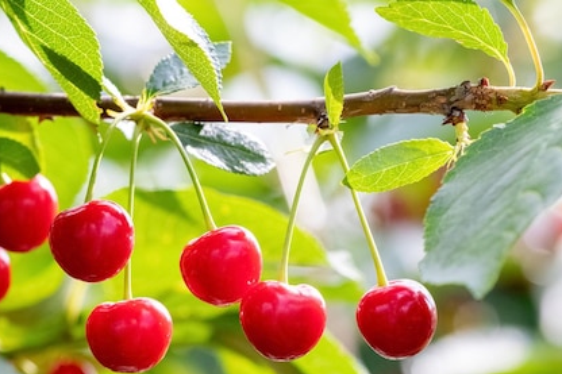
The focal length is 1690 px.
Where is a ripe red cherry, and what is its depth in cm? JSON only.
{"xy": [92, 241], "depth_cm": 41.2}
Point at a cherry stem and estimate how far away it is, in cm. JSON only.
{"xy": [131, 211], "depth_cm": 42.5}
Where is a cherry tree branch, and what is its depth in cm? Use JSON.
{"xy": [235, 108], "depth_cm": 41.9}
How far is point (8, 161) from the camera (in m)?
0.445
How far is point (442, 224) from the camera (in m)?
0.359
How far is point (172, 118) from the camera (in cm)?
43.1
